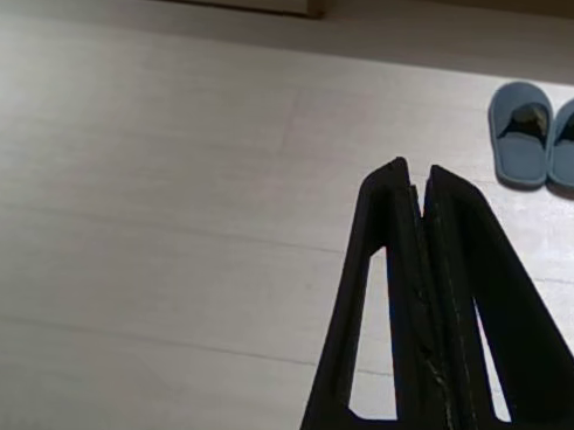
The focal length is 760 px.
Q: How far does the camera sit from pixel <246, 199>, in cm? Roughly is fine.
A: It's about 113cm away.
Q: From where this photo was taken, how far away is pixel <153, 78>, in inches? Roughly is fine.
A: I'd estimate 54in.
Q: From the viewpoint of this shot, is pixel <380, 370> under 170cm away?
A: yes
